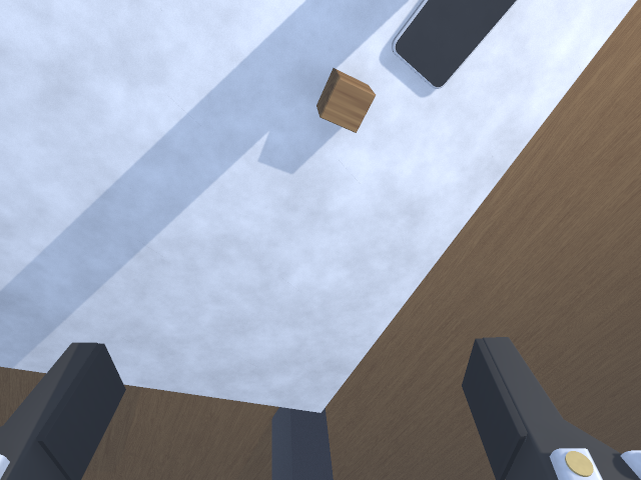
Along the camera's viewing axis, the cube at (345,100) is 0.3 metres out.
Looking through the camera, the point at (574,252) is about 1.7 metres away.
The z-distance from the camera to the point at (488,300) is 1.8 metres.
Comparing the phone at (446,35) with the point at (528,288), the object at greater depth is the point at (528,288).
